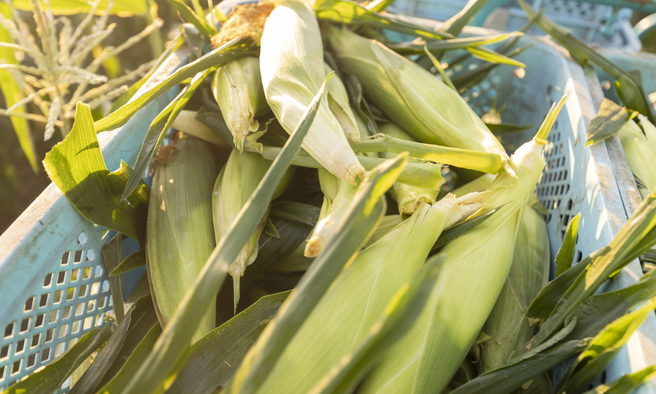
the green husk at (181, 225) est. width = 0.069 m
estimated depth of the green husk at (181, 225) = 0.517 m
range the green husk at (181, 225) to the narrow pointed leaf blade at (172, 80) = 0.153 m
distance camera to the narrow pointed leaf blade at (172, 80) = 0.524 m
